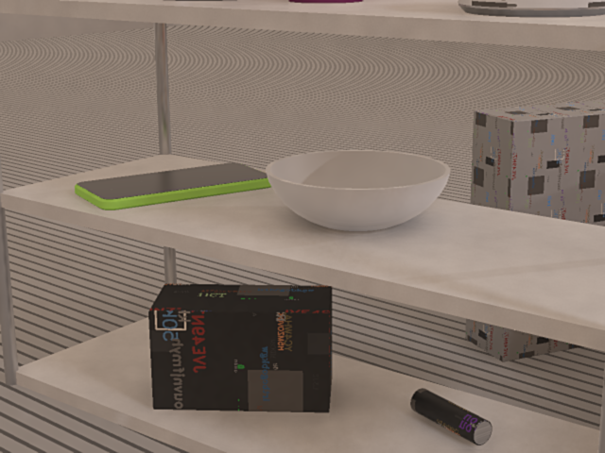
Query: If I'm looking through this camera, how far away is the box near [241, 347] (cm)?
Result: about 75.8 centimeters
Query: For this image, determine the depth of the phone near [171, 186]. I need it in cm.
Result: about 78.8 centimeters
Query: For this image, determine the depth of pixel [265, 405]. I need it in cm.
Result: about 76.9 centimeters
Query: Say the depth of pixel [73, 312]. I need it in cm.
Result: about 100.8 centimeters
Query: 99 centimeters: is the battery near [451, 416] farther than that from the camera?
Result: no
